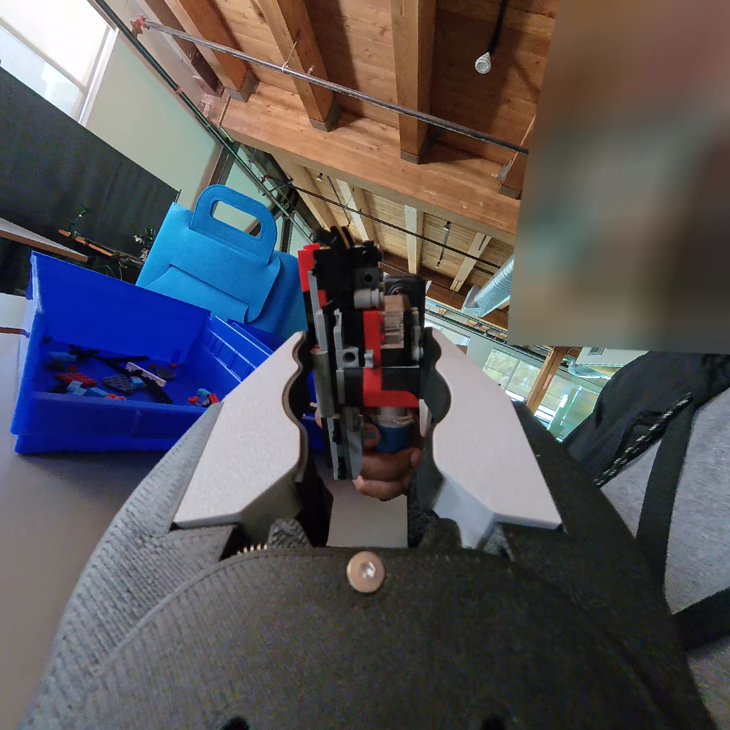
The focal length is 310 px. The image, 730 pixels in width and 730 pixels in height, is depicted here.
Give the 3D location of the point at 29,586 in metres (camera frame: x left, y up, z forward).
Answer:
(0.158, -0.104, 0.145)

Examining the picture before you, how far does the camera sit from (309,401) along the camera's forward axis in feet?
0.372

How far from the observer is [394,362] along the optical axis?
130mm

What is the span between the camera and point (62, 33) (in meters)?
2.745

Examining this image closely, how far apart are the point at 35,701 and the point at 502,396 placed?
20.0 cm

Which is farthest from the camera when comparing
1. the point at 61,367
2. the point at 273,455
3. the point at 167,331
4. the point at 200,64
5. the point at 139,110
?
the point at 200,64

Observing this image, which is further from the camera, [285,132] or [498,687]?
[285,132]

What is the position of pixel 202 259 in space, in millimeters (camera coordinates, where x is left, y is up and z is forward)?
(322, 208, 606)

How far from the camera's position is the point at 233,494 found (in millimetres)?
66

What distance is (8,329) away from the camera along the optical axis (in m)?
0.373

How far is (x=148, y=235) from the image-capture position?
3.128 m

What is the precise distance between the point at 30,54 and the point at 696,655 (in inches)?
188.83

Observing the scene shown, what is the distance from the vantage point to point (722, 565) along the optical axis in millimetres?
145

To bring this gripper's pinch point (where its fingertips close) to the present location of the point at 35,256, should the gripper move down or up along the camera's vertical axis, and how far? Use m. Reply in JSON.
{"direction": "up", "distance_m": 0.111}

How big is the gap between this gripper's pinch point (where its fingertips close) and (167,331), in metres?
0.457

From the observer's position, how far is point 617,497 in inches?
8.49

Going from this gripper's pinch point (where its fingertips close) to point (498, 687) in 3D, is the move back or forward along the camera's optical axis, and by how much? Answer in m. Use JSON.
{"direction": "back", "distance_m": 0.113}

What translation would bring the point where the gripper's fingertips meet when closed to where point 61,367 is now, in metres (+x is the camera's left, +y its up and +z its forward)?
(0.332, -0.018, 0.183)

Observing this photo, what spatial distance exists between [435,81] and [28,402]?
387.8 centimetres

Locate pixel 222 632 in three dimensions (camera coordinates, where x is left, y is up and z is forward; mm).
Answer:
(20, -38, 44)

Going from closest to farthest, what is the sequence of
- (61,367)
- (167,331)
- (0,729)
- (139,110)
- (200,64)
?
1. (0,729)
2. (61,367)
3. (167,331)
4. (139,110)
5. (200,64)

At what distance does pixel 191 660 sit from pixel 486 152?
14.449 ft

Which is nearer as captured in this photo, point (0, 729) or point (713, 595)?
point (0, 729)

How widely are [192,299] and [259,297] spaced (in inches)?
5.28

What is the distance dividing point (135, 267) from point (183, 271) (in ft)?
10.368

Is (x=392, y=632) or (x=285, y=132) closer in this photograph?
(x=392, y=632)

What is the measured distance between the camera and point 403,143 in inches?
133.46
